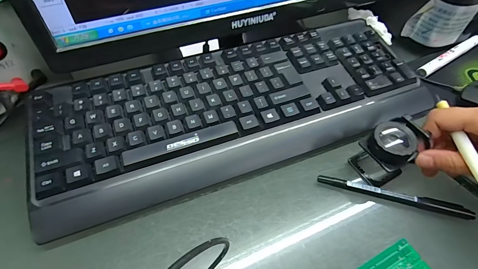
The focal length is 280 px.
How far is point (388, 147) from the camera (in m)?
0.257
